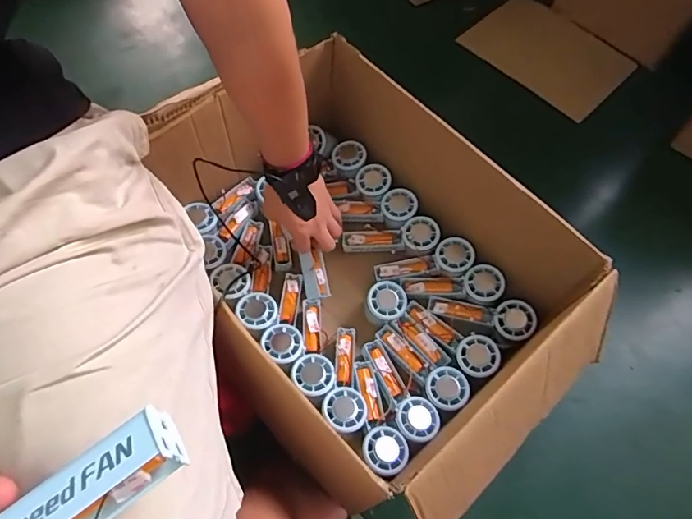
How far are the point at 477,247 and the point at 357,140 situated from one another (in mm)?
265

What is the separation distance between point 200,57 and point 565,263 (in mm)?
934

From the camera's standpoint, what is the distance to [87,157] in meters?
0.320

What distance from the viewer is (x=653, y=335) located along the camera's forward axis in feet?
3.377

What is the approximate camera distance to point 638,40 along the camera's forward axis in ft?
4.255

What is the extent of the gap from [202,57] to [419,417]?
94.0cm

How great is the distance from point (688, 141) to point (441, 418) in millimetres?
1070

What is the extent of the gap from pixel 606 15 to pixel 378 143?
1049 millimetres

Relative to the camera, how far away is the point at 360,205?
0.770 metres

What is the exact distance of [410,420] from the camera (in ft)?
1.991

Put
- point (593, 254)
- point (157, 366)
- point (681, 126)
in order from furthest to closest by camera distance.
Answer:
point (681, 126)
point (593, 254)
point (157, 366)

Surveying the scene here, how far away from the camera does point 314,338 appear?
0.668m

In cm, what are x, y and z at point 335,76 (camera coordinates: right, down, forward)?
(-1.7, -28.6, 73.2)

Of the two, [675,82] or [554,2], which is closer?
[675,82]

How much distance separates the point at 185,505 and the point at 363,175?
1.872 feet

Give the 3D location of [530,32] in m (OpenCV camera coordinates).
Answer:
(0.541, -0.664, 1.368)

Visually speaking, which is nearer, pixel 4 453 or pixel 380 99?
pixel 4 453

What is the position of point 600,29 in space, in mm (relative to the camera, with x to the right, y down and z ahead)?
(749, -675, 1375)

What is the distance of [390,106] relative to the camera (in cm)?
69.0

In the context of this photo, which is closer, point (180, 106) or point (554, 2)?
point (180, 106)

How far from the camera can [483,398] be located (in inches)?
24.35

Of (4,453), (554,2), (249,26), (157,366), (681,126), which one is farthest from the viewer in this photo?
(554,2)

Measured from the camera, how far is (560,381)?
59.2 cm
